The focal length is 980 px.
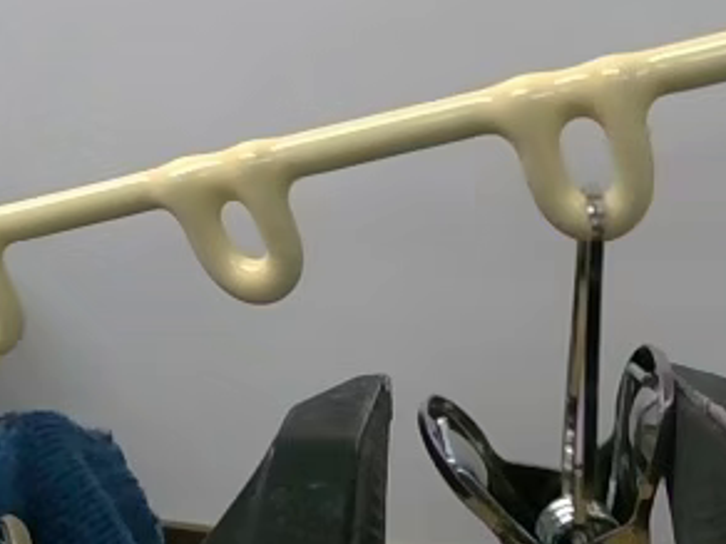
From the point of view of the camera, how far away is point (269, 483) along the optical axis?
0.078m

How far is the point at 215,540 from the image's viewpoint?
0.074 m

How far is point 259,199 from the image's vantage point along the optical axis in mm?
141

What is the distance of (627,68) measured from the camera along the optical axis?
0.402 feet

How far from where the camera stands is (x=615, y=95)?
123 millimetres
